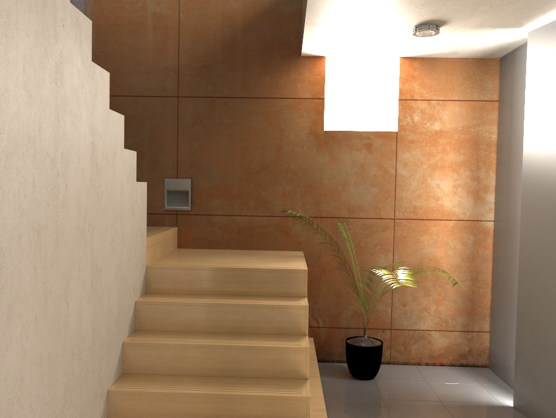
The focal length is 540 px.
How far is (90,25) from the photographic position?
2.43 m

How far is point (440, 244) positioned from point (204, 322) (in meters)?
2.19

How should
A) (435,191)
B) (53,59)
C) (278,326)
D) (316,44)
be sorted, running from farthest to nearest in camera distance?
(435,191) > (316,44) > (278,326) > (53,59)

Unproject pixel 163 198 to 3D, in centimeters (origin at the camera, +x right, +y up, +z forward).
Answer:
(-95, 9, 448)

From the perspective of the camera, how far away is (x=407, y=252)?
4462 mm

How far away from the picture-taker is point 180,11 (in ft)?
14.5

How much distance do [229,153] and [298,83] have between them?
0.80m

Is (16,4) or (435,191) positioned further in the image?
(435,191)

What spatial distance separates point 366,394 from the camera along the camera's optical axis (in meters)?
3.82

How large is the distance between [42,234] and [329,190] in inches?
110

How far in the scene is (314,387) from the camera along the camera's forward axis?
11.1 feet

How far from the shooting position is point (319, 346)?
14.8 ft

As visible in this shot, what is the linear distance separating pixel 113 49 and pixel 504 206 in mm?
3388

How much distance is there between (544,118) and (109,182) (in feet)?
8.67

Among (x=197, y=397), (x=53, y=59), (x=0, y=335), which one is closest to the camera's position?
(x=0, y=335)

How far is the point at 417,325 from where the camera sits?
448cm

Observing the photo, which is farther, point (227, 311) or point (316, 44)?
point (316, 44)

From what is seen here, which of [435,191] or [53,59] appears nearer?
[53,59]

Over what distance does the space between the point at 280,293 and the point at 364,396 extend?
1.02 m

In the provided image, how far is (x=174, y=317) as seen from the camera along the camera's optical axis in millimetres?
3246

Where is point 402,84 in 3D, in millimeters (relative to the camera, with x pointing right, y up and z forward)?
(1013, 1008, 4411)

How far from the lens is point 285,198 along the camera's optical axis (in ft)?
14.6

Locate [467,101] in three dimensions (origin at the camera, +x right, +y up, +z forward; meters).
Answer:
(1.54, 0.87, 4.41)
